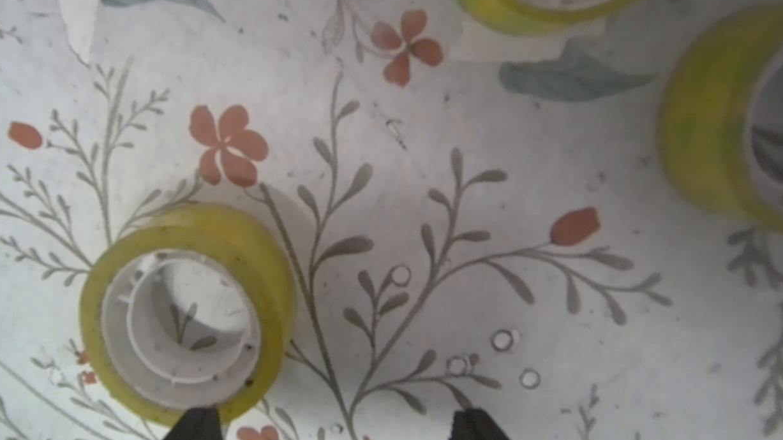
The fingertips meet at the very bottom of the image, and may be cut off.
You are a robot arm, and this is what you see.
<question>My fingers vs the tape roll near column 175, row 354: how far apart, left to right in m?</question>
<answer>0.039 left</answer>
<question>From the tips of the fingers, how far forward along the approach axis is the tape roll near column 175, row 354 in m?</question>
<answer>0.014</answer>
